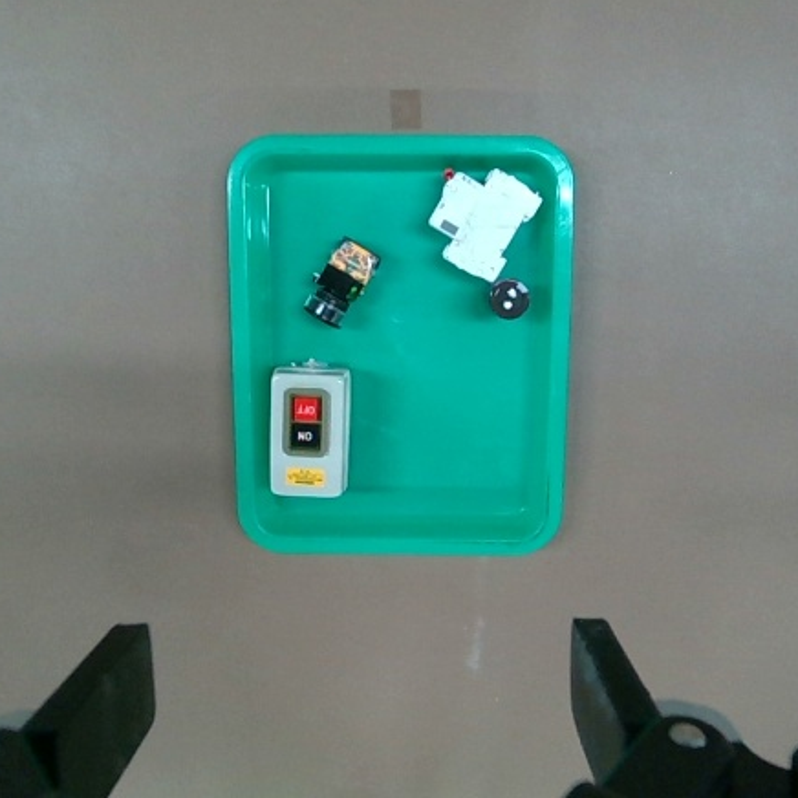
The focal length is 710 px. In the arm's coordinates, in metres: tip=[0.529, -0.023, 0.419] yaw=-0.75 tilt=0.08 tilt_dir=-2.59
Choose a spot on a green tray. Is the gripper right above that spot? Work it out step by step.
Green tray: pixel (423, 449)
Where the gripper would land: (409, 355)
Error right in the picture ≈ 0.011 m
Error up in the picture ≈ -0.079 m
Picture right, in the arm's axes = (cos(yaw), sin(yaw)) = (cos(-0.75), sin(-0.75)) = (0.732, -0.682)
Picture up, in the arm's axes = (-sin(yaw), cos(yaw)) = (0.682, 0.732)
Move = error right · picture right + error up · picture up = 0.011 · (0.732, -0.682) + (-0.079) · (0.682, 0.732) = (-0.046, -0.065) m
Goal = tip + move = (0.529, -0.023) + (-0.046, -0.065) = (0.483, -0.088) m
Distance to move = √((-0.046)² + (-0.065)²) = 0.080 m
Lined up (within 0.02 m)? 0.080 ≥ 0.02, so no
